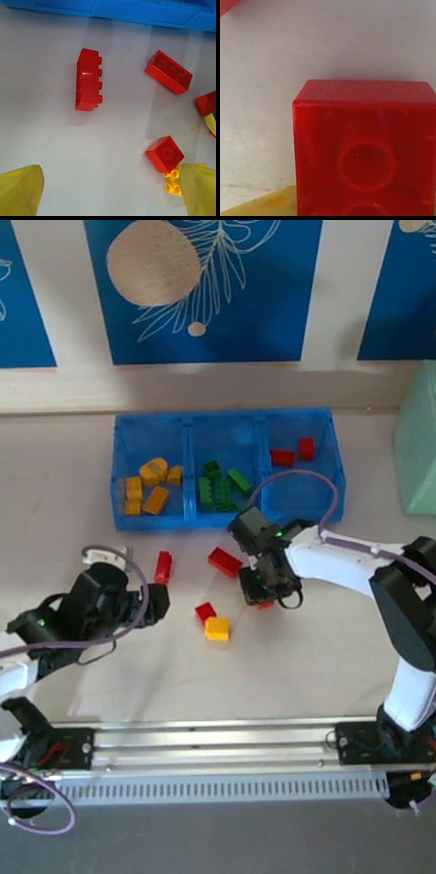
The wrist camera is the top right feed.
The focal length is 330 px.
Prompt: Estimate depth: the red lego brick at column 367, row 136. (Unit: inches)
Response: ~2.8 in.

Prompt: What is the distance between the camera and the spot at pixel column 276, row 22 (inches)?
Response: ~3.5 in.

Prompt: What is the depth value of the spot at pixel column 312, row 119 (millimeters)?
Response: ~72 mm.

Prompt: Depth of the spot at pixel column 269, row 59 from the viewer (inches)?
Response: ~3.7 in.

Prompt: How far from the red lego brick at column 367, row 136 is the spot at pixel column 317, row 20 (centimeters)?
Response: ~3.7 cm.

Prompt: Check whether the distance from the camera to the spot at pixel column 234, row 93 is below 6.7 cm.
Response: No.

